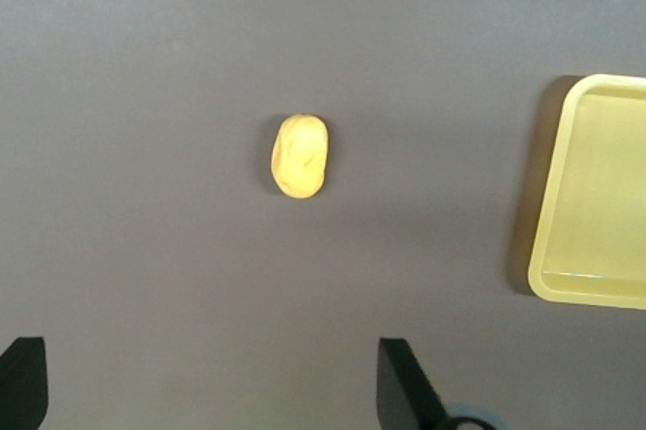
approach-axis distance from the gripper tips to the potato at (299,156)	15.9 in
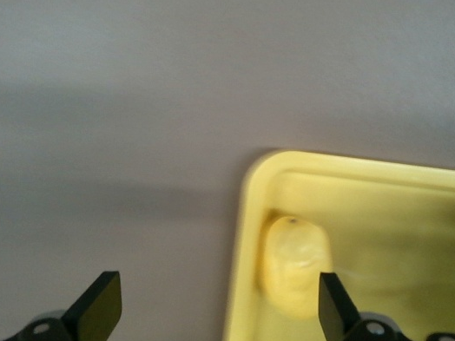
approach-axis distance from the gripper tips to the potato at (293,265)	3.6 in
